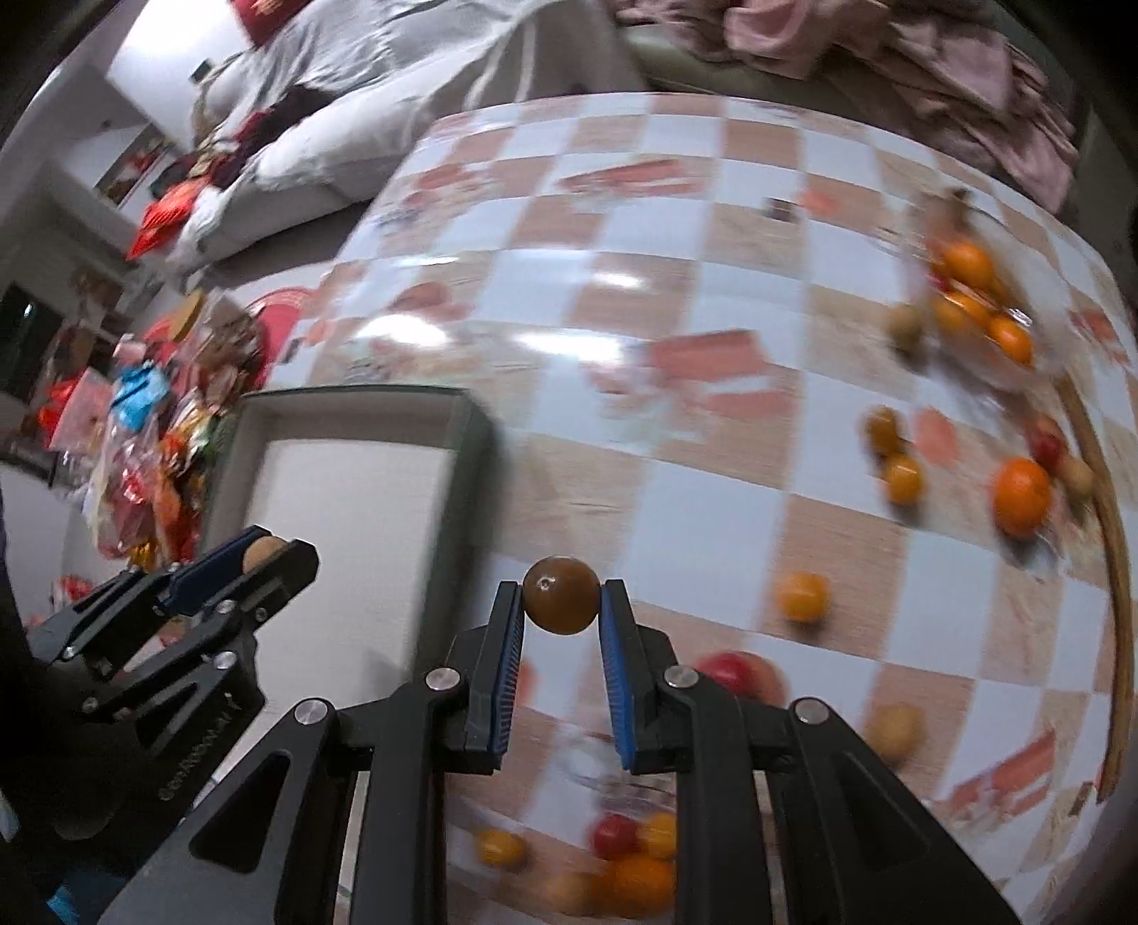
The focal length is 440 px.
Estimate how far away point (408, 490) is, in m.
0.230
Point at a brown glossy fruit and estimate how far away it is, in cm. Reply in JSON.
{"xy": [559, 589], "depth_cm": 11.3}
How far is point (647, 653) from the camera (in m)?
0.085
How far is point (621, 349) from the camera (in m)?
0.219
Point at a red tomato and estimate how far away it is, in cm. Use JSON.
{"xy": [614, 836], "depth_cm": 13.9}
